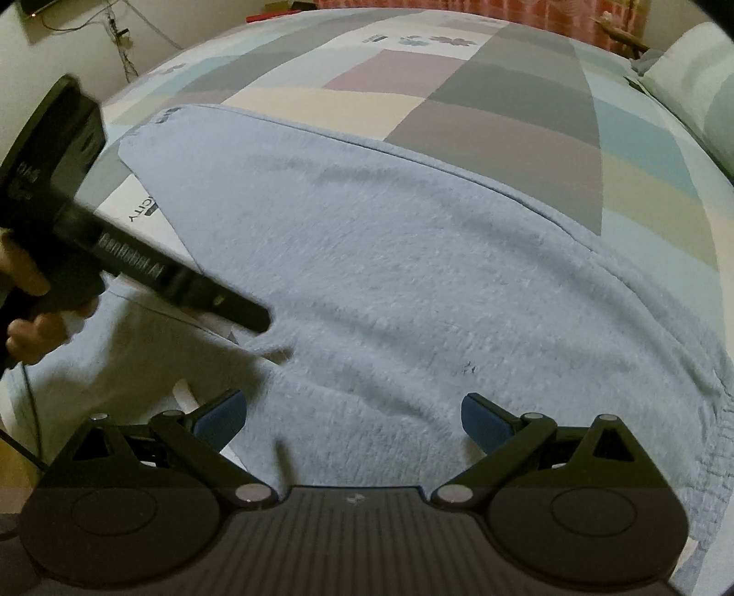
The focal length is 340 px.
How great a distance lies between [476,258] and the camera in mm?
251

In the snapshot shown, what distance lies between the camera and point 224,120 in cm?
43.7

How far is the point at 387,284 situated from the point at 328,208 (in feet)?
0.328

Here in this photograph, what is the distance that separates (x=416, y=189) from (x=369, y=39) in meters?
0.601

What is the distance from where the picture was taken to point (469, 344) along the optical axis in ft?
0.707

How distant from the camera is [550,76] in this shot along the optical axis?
0.451m

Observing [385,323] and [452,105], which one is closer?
[385,323]

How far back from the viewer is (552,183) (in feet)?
0.951

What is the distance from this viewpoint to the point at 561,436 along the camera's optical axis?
75mm

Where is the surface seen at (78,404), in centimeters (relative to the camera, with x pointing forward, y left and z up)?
(22.5, 24.7, -8.1)

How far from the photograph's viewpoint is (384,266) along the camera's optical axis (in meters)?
0.257

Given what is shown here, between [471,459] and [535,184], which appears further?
[535,184]

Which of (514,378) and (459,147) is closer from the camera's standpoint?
(514,378)

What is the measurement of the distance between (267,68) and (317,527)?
0.765 metres

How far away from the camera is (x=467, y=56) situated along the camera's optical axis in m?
0.503

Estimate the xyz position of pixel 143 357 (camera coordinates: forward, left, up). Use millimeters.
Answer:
(241, 173, -36)

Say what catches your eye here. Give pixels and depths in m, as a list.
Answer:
- bedsheet (500, 133): 0.340 m
- light blue garment (413, 284): 0.245 m

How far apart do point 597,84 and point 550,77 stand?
0.135m
